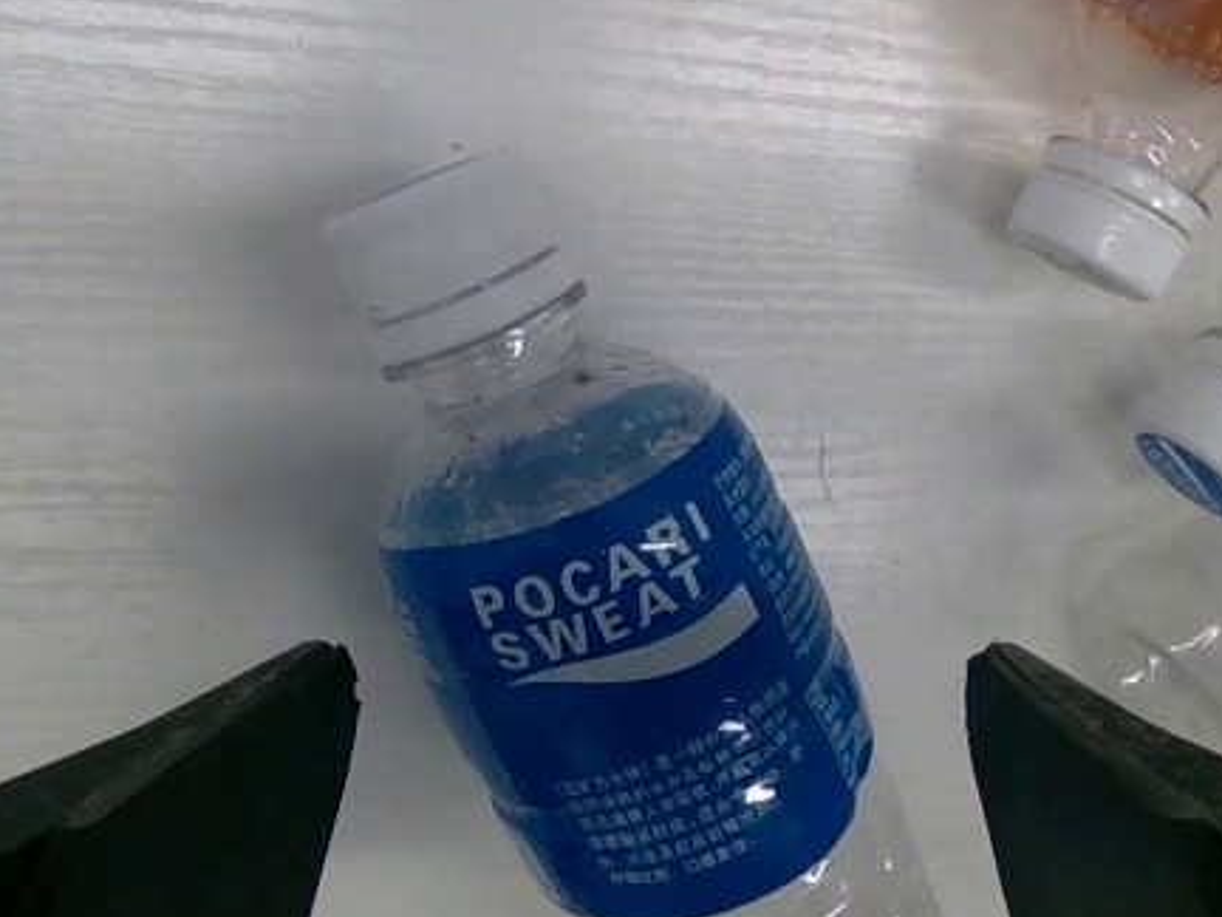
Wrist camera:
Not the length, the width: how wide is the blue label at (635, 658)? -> I'd estimate 0.057 m.
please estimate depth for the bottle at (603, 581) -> Approximately 0.145 m.
